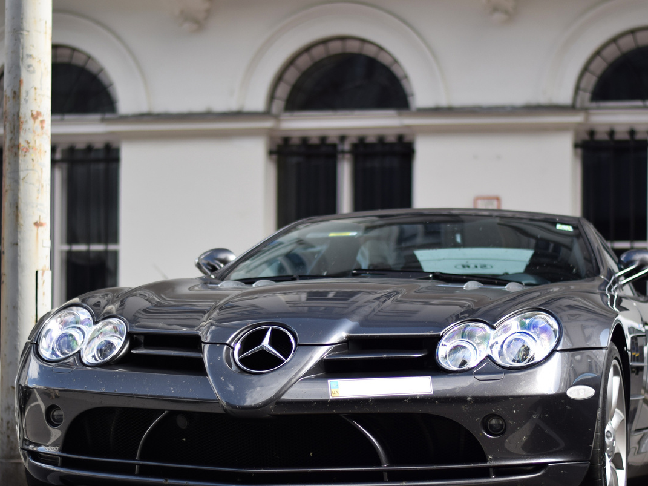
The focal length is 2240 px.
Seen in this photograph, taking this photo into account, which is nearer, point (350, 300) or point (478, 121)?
point (350, 300)

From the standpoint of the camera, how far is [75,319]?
26.3 ft

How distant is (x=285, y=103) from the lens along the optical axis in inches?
943

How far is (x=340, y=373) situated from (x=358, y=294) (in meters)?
0.70

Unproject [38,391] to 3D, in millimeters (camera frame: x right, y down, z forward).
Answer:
(-993, 518, 7782)

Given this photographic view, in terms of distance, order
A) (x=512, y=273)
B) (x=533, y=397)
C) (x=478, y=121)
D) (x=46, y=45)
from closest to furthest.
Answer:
(x=533, y=397) < (x=512, y=273) < (x=46, y=45) < (x=478, y=121)

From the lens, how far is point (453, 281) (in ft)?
28.3

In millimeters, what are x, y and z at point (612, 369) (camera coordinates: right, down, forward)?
(974, 428, 7585)

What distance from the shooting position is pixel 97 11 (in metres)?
24.3

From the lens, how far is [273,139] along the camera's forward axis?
2380cm

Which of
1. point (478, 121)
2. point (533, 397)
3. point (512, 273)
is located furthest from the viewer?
point (478, 121)

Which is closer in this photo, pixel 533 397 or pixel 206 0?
pixel 533 397

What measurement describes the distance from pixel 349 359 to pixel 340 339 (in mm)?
77

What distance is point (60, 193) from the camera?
24.8 m

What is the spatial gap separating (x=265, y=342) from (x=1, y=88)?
17.8 meters

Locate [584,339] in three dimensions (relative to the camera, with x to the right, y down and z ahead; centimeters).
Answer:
(86, 32, 738)

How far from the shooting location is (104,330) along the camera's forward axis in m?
7.77

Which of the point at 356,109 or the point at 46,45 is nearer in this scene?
the point at 46,45

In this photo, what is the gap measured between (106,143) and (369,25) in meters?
3.36

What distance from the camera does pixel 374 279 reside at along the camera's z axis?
8524 mm

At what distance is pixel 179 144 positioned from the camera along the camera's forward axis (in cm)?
2368

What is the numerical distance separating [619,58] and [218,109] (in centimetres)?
424

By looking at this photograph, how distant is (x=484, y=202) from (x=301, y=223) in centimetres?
1182
